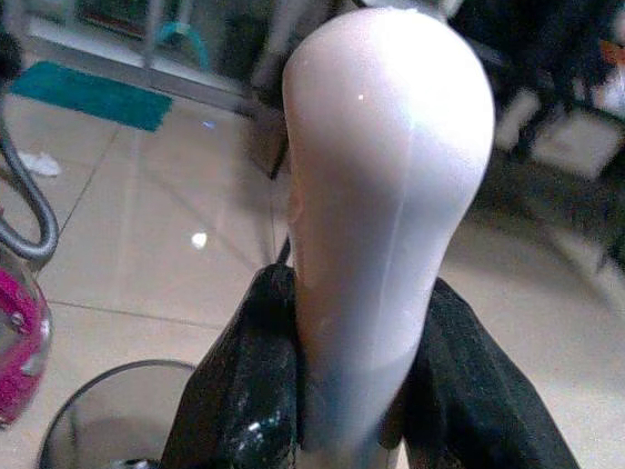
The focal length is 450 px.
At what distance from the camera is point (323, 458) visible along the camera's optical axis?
7.4 centimetres

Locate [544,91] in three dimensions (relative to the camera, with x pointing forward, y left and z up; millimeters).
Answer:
(763, -394, 242)

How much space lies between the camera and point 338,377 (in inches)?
2.56

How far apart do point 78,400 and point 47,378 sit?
29.5 centimetres

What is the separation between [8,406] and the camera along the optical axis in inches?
24.83

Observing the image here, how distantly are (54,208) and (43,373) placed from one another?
42.5cm

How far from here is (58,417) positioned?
47.7 centimetres

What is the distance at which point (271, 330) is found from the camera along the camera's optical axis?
6.5 cm

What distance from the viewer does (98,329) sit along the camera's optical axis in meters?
0.83

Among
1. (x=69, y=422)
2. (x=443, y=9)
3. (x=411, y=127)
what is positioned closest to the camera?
(x=411, y=127)

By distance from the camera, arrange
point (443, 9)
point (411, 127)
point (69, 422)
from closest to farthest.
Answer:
point (411, 127) → point (69, 422) → point (443, 9)

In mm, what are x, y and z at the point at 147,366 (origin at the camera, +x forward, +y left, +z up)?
(558, 210, -167)

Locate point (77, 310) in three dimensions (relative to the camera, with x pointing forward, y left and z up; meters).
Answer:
(0.842, 0.451, -0.146)

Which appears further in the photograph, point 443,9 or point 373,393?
point 443,9

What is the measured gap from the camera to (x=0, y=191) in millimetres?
1002

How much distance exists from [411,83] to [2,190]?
1197 millimetres

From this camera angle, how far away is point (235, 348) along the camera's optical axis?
6.2 centimetres

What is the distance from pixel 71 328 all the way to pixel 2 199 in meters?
0.39

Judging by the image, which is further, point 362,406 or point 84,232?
point 84,232

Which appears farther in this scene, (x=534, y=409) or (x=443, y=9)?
(x=443, y=9)

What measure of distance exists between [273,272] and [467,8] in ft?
2.84

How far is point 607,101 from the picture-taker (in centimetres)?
89.9

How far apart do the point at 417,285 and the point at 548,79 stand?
2.752ft
